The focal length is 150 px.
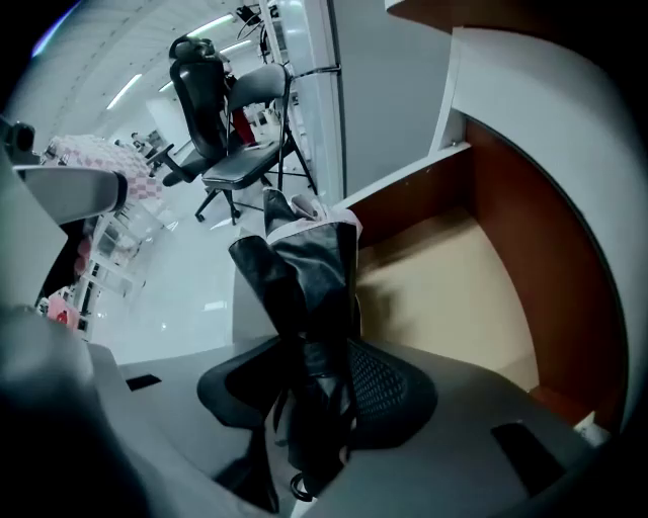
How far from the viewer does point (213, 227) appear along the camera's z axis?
40.07 inches

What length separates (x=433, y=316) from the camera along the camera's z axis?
158mm

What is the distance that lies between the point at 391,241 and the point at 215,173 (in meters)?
0.801

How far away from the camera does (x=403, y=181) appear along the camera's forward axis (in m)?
0.137

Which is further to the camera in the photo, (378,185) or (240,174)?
(240,174)

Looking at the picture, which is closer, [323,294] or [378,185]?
[323,294]

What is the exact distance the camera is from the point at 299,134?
0.721 metres

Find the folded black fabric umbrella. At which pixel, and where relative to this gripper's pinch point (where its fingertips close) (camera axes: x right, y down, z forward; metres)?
(304,282), offset (-0.003, -0.039, -0.013)

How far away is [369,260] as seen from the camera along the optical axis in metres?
0.226

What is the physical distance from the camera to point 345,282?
0.091m

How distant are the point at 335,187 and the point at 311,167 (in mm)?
546

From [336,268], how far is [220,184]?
28.73 inches

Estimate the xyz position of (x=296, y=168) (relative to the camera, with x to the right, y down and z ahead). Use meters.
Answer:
(-0.213, -0.802, 1.216)

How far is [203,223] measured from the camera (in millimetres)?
1062

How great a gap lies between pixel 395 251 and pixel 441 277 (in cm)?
7.2

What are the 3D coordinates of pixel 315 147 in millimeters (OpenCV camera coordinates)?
(-19, -424, 499)

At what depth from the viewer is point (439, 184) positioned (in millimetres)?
143

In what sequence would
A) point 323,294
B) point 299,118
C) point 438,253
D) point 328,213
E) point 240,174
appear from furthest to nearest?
point 299,118 → point 240,174 → point 438,253 → point 328,213 → point 323,294
